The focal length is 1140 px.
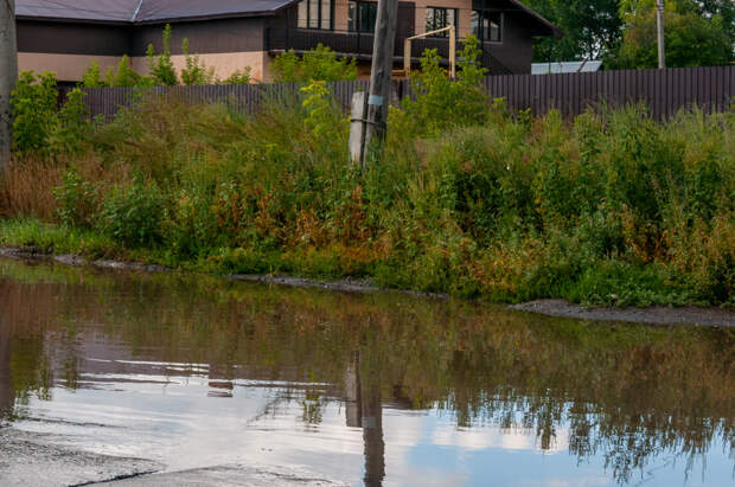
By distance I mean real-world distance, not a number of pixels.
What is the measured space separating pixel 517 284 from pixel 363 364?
159 inches

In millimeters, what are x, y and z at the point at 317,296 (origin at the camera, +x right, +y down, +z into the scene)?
(-573, 607, 12984)

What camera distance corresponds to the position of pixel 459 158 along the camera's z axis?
14.4 metres

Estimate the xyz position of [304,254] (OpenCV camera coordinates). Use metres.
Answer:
(-0.83, 0.14, 14.87)

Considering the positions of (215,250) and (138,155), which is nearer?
(215,250)

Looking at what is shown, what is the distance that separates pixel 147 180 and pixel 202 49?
1109 inches

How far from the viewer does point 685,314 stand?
11.4m

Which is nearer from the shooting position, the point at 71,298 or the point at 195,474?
the point at 195,474

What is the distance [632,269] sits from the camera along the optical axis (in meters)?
12.3

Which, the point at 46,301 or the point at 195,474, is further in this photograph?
the point at 46,301

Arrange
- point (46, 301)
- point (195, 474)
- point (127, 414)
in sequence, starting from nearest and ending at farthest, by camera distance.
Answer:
point (195, 474) < point (127, 414) < point (46, 301)

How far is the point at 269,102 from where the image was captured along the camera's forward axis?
1827cm

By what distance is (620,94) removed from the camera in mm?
19703

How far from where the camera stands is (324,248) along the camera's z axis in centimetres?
1485

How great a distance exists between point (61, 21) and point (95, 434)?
41533 mm

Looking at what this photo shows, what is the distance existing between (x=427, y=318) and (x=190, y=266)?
493 centimetres

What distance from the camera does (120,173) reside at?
18.3 m

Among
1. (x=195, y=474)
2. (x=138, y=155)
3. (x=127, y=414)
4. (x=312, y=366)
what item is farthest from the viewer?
(x=138, y=155)

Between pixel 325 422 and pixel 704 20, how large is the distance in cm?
6840

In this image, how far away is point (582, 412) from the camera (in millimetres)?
7242

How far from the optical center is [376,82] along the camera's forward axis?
1611 cm

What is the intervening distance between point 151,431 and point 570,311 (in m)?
6.25

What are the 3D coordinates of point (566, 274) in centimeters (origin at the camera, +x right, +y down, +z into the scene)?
(217, 34, 1245)
